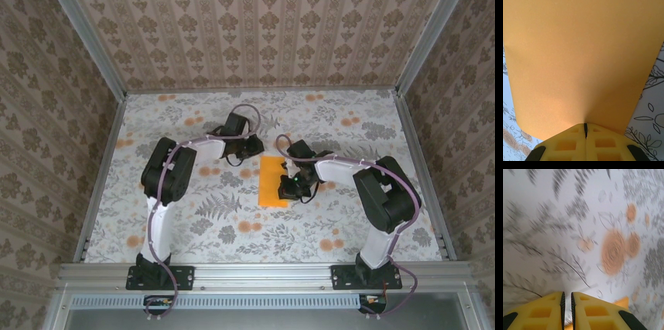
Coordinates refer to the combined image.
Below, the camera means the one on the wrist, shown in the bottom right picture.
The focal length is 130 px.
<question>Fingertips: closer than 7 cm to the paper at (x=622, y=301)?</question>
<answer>no</answer>
